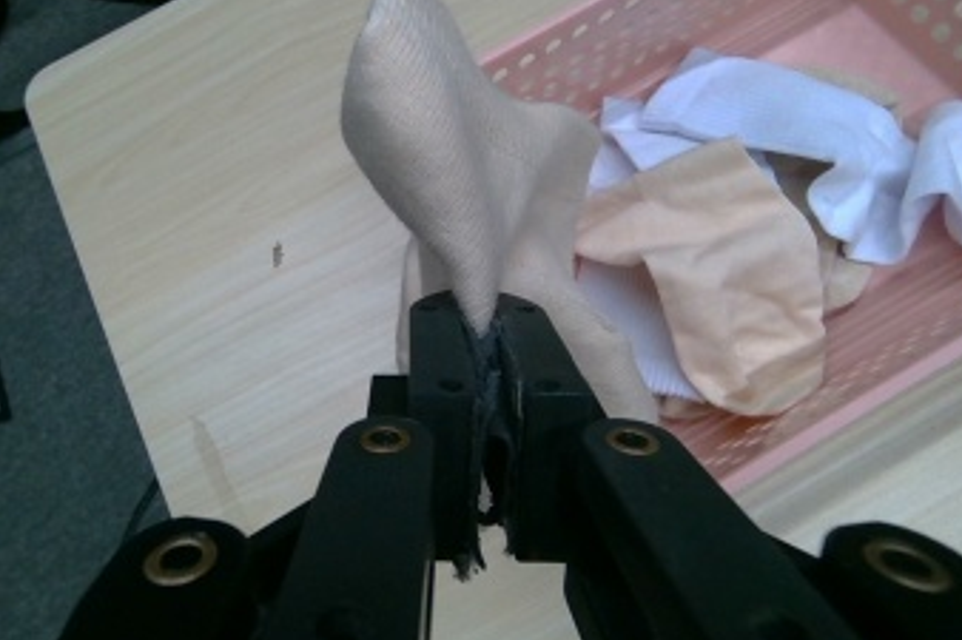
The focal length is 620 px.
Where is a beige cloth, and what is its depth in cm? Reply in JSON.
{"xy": [701, 220], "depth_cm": 28.5}
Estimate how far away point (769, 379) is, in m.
0.286
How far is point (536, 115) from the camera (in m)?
0.142
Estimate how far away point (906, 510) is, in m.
0.283
